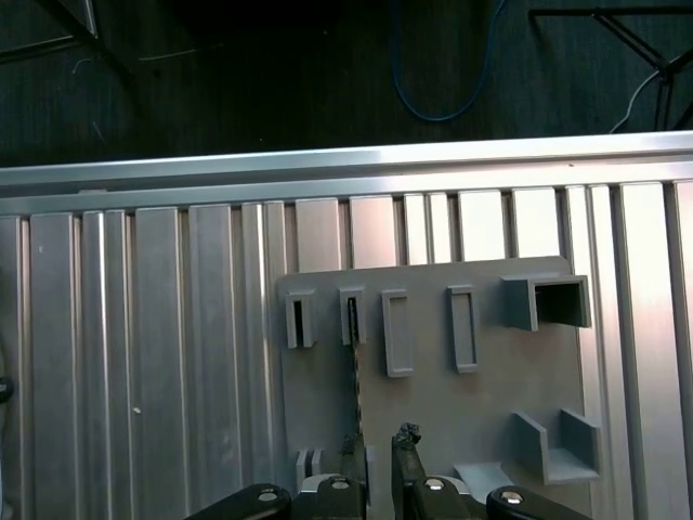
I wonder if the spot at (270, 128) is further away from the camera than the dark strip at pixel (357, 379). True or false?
true
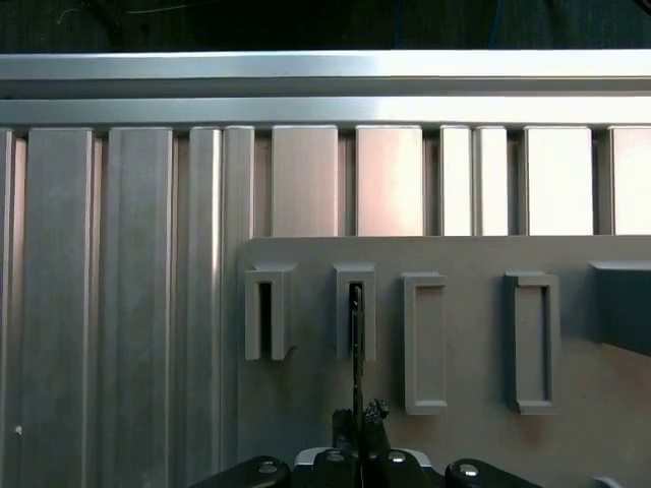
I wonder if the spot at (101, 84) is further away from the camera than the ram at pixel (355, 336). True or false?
true
